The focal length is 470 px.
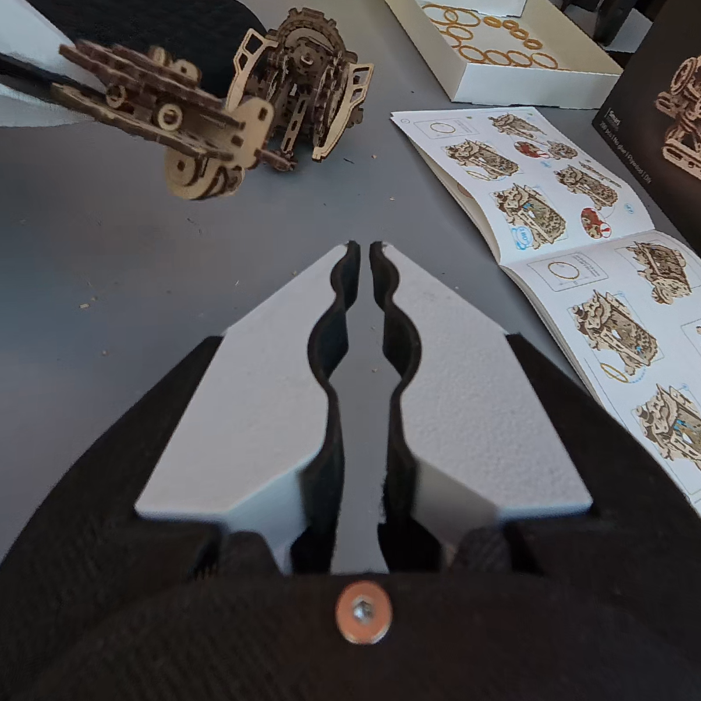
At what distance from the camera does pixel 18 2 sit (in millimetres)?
131

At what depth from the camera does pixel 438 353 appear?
0.09m

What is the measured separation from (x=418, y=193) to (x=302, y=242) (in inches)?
3.57

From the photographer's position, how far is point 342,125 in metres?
0.24

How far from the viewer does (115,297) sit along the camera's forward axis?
212 millimetres

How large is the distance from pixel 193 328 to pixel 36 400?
0.202ft

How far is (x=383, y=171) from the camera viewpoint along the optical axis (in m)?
0.29

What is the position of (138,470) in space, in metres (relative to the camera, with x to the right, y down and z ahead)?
(-0.031, 0.017, 0.074)

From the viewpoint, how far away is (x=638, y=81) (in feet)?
1.07

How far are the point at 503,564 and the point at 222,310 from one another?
18.2cm

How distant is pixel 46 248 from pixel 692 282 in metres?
0.36

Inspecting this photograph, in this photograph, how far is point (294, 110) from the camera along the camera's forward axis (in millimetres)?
275

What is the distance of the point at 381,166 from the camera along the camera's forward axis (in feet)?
0.97

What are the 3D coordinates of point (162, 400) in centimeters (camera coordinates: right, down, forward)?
(-3.2, 0.8, 8.5)

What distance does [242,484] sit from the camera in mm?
71

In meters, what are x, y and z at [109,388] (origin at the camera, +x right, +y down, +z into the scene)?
(-0.094, 0.012, 0.192)
